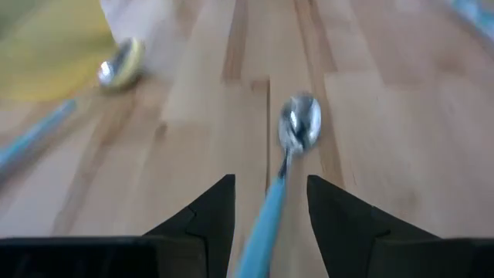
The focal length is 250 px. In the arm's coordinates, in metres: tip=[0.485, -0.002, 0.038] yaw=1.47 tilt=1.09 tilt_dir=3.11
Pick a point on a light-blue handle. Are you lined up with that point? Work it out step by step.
Light-blue handle: at (269, 202)
Going straight down, the gripper lands at: (276, 219)
Offset right in the picture ≈ -0.003 m
Offset up in the picture ≈ 0.010 m
Picture right, in the arm's axes = (cos(yaw), sin(yaw)) = (cos(1.47), sin(1.47)) = (0.101, 0.995)
Picture up, in the arm's axes = (-sin(yaw), cos(yaw)) = (-0.995, 0.101)
Move = offset right · picture right + offset up · picture up = -0.003 · (0.101, 0.995) + 0.010 · (-0.995, 0.101) = (-0.010, -0.002) m
New position = tip + move = (0.485, -0.002) + (-0.010, -0.002) = (0.475, -0.004) m
Length of the move = √((-0.010)² + (-0.002)²) = 0.010 m
Lined up (within 0.02 m)? 0.010 < 0.02, so yes
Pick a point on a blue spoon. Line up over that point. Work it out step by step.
Blue spoon: at (299, 123)
Going straight down, the gripper lands at: (276, 219)
Offset right in the picture ≈ 0.020 m
Offset up in the picture ≈ 0.060 m
Picture right, in the arm's axes = (cos(yaw), sin(yaw)) = (cos(1.47), sin(1.47)) = (0.101, 0.995)
Picture up, in the arm's axes = (-sin(yaw), cos(yaw)) = (-0.995, 0.101)
Move = offset right · picture right + offset up · picture up = 0.020 · (0.101, 0.995) + 0.060 · (-0.995, 0.101) = (-0.058, 0.026) m
New position = tip + move = (0.485, -0.002) + (-0.058, 0.026) = (0.427, 0.024) m
Length of the move = √((-0.058)² + 0.026²) = 0.064 m
Lined up already (within 0.02 m)? 0.064 ≥ 0.02, so no
